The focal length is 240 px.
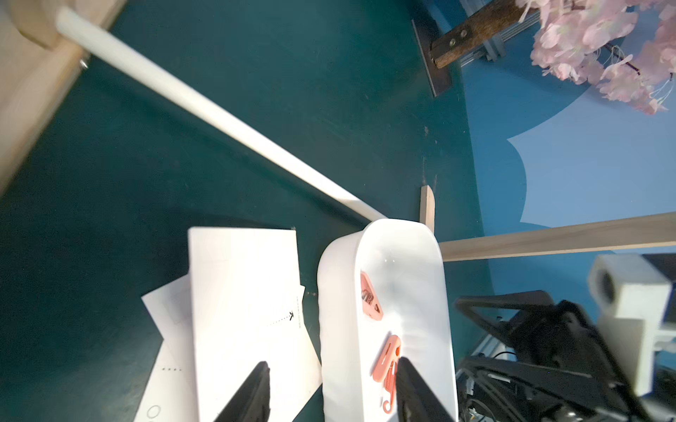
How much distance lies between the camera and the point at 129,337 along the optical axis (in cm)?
13.5

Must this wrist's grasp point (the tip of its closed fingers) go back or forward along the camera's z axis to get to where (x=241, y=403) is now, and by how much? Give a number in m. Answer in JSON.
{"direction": "back", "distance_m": 0.026}

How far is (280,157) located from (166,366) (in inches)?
6.01

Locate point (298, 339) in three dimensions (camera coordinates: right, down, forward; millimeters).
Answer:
(-32, 96, 210)

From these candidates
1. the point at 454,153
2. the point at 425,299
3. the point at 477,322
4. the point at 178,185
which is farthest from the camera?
the point at 454,153

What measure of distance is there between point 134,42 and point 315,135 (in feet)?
0.487

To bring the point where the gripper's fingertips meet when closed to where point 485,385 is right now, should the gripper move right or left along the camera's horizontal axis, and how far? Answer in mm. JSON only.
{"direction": "right", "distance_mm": 125}

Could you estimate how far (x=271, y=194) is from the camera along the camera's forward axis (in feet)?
0.681

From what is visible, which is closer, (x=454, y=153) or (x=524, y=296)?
(x=524, y=296)

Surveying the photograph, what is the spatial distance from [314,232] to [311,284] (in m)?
0.046

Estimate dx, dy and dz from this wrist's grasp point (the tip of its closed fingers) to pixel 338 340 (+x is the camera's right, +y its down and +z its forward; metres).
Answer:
(0.004, 0.039, 0.099)

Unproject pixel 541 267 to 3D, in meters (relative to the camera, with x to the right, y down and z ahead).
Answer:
(0.510, 0.101, 0.581)

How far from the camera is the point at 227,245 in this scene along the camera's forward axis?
17.7 cm

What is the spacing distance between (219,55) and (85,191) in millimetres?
132

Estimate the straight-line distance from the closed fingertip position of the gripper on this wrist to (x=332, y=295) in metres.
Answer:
0.107

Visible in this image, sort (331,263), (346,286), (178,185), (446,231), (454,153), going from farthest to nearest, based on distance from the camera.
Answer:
(454,153) > (446,231) > (331,263) > (346,286) > (178,185)

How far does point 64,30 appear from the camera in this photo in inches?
4.57

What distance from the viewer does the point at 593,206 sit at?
0.510 metres

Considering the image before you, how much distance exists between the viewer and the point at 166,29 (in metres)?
0.164

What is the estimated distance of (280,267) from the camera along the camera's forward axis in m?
0.205

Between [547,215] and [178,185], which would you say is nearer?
[178,185]

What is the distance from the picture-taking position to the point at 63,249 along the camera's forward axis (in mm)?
122

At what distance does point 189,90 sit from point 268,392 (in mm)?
163

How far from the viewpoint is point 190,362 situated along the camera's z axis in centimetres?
15.4

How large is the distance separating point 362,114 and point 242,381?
0.299 meters

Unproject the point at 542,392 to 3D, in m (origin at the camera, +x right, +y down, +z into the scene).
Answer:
(0.155, 0.117, 0.175)
